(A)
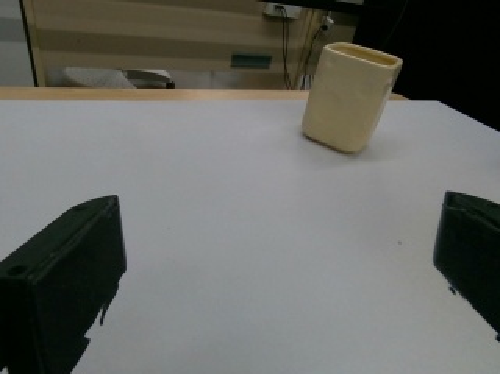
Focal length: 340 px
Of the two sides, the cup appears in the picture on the right.
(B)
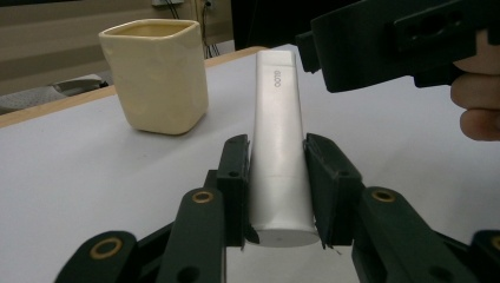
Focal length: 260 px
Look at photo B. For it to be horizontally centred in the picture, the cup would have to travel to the right.
